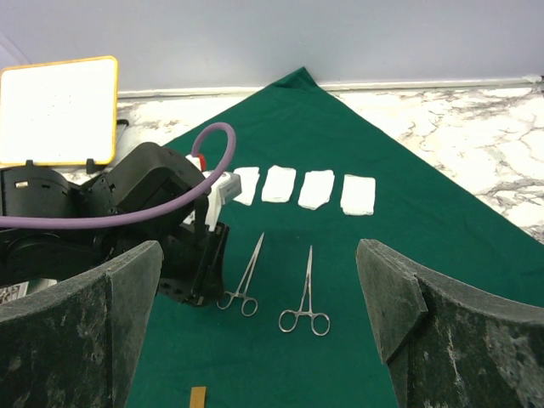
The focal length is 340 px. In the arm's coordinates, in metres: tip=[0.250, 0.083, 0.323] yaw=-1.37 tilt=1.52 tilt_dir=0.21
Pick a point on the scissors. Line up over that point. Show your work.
Scissors: at (299, 312)
Where the gripper would land: (316, 372)
Gap right in the image ≈ -0.016 m
Gap up in the image ≈ 0.073 m
Image right, in the arm's axes = (cos(yaw), sin(yaw)) = (cos(-1.37), sin(-1.37)) = (0.199, -0.980)
Image up, in the arm's axes = (-sin(yaw), cos(yaw)) = (0.980, 0.199)
Move = gap right * image right + gap up * image up = -0.016 * (0.199, -0.980) + 0.073 * (0.980, 0.199) = (0.068, 0.030) m
New position = tip + move = (0.250, 0.083) + (0.068, 0.030) = (0.318, 0.113) m
Distance to move = sqrt(0.068^2 + 0.030^2) = 0.074 m
Lined up before moving (within 0.02 m)? 0.074 >= 0.02, so no
